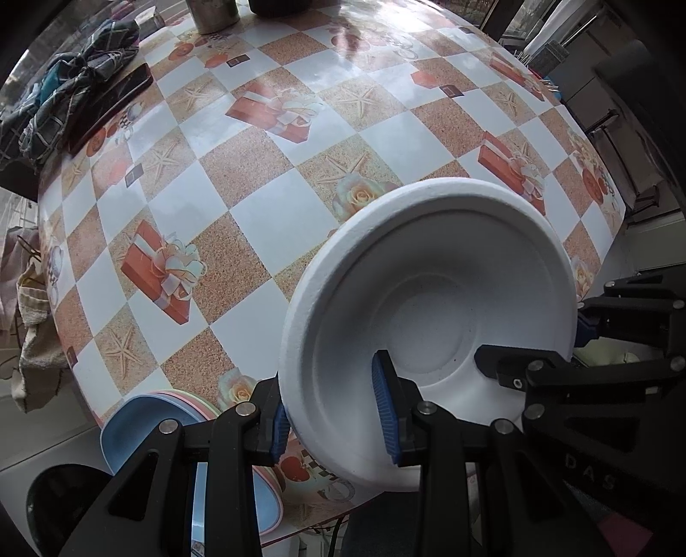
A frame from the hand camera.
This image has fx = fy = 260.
distance camera the point at [469, 437]
Round it. Spell it out. seven centimetres
Looking at this photo, is the point at [473, 185] or the point at [441, 240] farther from where the picture was taken? the point at [441, 240]
Measure the straight-line distance from the point at [473, 185] to the point at [358, 438]. Round it. Spell it out. eleven centimetres
whats closer to the camera the point at [271, 261] or the point at [437, 355] the point at [437, 355]
Where along the depth axis is the point at [358, 438], counting from the camera? Round it. Spell it out. ten centimetres
Say the depth of the point at [526, 327]. Round it. Spell it out. eleven centimetres
